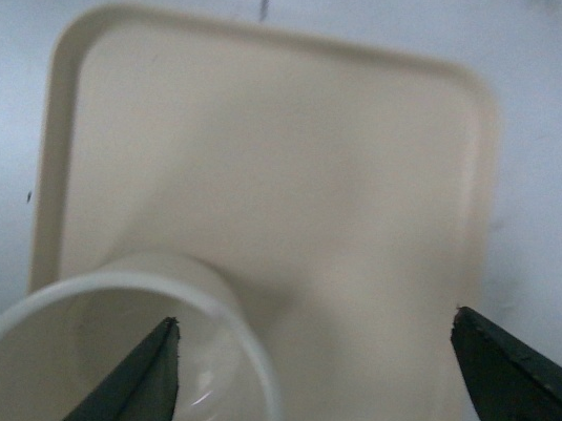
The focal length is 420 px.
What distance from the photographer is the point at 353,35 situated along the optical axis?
0.723 ft

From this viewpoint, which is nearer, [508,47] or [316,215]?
[316,215]

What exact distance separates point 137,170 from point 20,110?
6.1cm

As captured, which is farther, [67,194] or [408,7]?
[408,7]

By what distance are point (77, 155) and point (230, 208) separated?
7.8cm

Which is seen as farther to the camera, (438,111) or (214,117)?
(438,111)

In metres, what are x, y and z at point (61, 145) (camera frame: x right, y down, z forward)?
(-0.105, -0.031, 0.196)

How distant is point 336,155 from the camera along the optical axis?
0.220m

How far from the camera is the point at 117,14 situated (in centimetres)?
19.9

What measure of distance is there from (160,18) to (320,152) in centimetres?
10.2

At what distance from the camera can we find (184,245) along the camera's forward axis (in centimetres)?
20.5

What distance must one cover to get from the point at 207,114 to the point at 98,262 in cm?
9.0

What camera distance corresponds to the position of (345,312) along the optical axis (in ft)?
0.724

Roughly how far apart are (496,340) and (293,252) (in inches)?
5.35

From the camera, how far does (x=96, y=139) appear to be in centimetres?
19.9

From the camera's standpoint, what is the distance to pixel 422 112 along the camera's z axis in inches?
9.01

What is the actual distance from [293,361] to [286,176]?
96 millimetres

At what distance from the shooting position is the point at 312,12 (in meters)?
0.217

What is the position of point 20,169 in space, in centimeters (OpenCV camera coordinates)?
(-12.5, -2.0, 19.5)

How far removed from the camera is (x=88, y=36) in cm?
19.8

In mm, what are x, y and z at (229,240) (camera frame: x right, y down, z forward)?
(-26, 15, 209)
